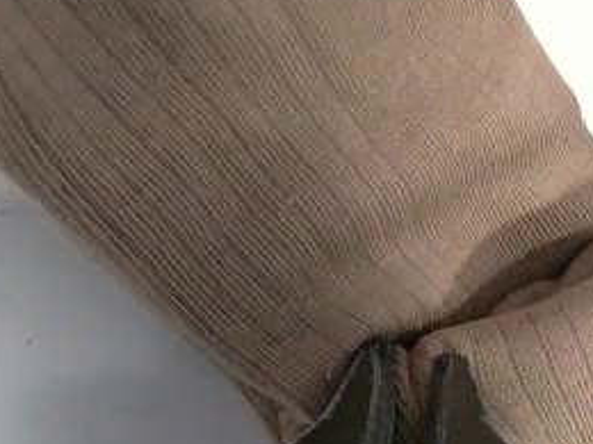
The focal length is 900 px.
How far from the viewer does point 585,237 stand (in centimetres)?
16.9

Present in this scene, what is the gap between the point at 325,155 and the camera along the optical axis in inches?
5.41

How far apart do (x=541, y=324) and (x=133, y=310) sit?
0.07 meters

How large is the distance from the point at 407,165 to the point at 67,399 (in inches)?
2.45

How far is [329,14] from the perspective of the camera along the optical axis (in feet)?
0.43

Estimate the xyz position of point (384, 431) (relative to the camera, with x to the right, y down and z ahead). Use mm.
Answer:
(10, 25, 105)

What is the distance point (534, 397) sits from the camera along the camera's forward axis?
0.15 meters

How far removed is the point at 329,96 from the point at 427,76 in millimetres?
18

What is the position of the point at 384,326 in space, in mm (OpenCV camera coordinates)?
(15, 18, 149)

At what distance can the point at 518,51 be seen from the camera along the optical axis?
0.15 metres

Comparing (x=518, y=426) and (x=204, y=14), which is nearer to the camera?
(x=204, y=14)

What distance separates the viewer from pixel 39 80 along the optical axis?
0.11 meters

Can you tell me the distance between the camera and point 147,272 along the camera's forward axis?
0.13 meters

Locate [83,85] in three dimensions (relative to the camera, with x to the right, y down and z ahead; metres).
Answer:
(-0.025, -0.017, 0.116)

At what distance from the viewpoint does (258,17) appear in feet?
0.41

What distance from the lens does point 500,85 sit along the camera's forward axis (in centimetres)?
15.2

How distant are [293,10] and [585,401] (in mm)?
81

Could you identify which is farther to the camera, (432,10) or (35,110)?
(432,10)

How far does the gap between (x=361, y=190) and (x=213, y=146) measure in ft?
0.09

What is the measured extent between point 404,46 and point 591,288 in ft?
0.18
